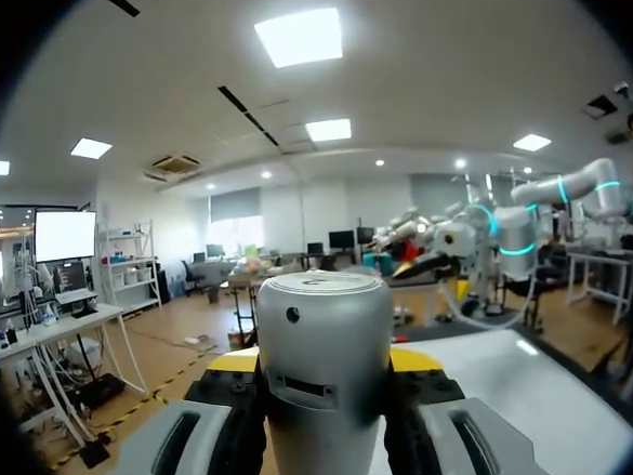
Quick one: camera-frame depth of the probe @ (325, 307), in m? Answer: 0.07
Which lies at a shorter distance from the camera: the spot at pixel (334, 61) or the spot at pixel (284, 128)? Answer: spot at pixel (334, 61)
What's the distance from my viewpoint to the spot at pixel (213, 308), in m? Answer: 3.66
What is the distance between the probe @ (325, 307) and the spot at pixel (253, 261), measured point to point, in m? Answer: 2.15
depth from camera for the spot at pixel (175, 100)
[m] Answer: 1.73
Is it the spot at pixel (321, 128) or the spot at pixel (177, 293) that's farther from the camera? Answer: spot at pixel (177, 293)
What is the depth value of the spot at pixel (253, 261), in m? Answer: 2.12
